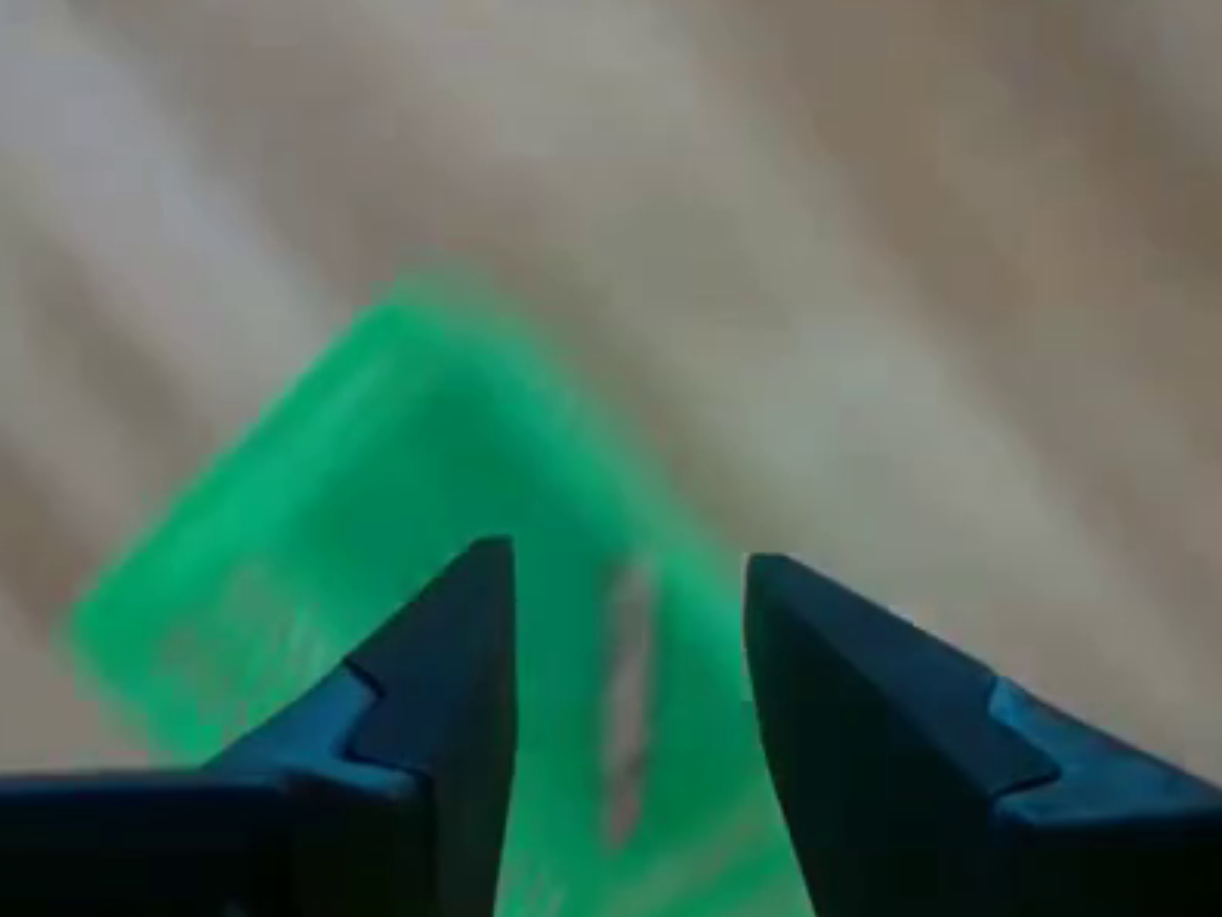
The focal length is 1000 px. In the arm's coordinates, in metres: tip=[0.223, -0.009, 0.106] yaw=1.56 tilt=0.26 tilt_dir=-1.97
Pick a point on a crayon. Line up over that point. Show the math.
Crayon: at (627, 677)
Going straight down, the gripper lands at: (743, 367)
Offset right in the picture ~ -0.023 m
Offset up in the picture ~ -0.074 m
Picture right, in the arm's axes = (cos(yaw), sin(yaw)) = (cos(1.56), sin(1.56)) = (0.011, 1.000)
Picture up, in the arm's axes = (-sin(yaw), cos(yaw)) = (-1.000, 0.011)
Move = offset right * picture right + offset up * picture up = -0.023 * (0.011, 1.000) + (-0.074) * (-1.000, 0.011) = (0.074, -0.024) m
New position = tip + move = (0.223, -0.009) + (0.074, -0.024) = (0.297, -0.033) m
Distance to move = sqrt(0.074**2 + (-0.024)**2) = 0.078 m
Lined up before moving (within 0.02 m)? 0.078 >= 0.02, so no
